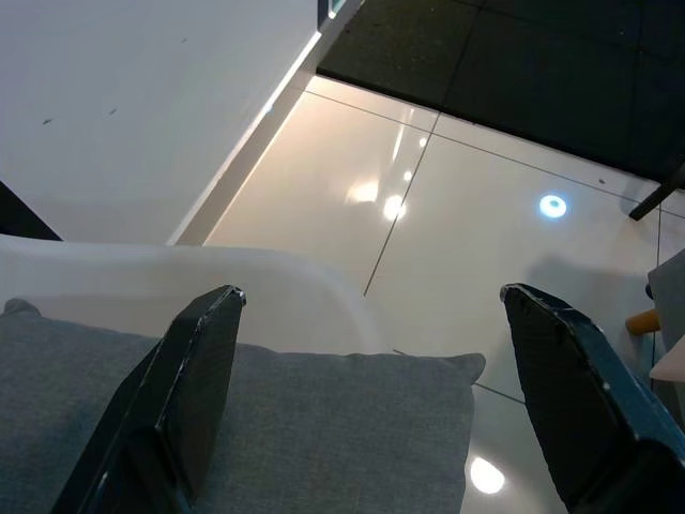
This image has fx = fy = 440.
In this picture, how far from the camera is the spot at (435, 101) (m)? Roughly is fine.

1.09 meters

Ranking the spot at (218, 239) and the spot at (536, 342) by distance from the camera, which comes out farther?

The spot at (218, 239)

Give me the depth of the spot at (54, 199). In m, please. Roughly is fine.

0.56 meters

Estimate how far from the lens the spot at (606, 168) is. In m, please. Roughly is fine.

1.04 meters

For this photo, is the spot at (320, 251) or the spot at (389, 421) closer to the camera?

The spot at (389, 421)

